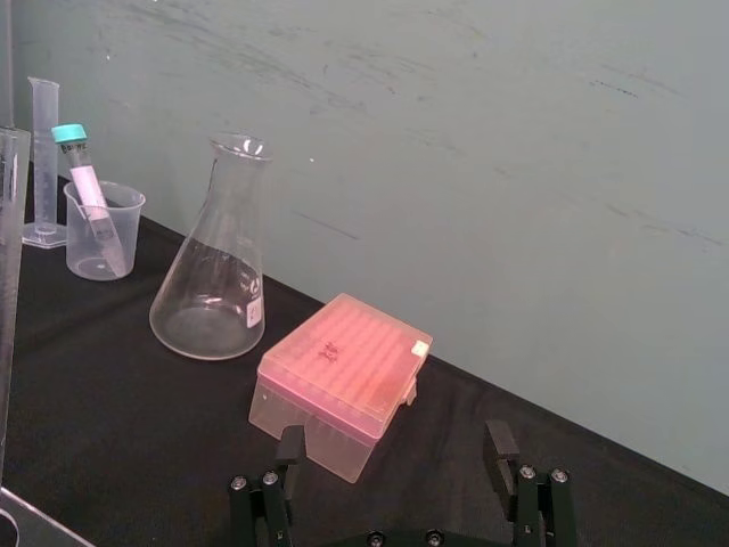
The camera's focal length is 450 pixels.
Compute the depth of pixel [169, 369] in camera coordinates. 30.7 centimeters
How far does the camera sit from pixel [584, 435]? 39.5 centimeters
how far away is pixel [709, 269] from the camera in this shot 55.1 centimeters
Need the camera-distance difference: pixel [297, 248] minus pixel [388, 381]. 45.3 centimeters
Between pixel [338, 120] and pixel [80, 195], which is further from where the shot was taken? pixel [338, 120]
What distance is there between pixel [80, 195] and pixel [297, 248]? 41.1 centimeters
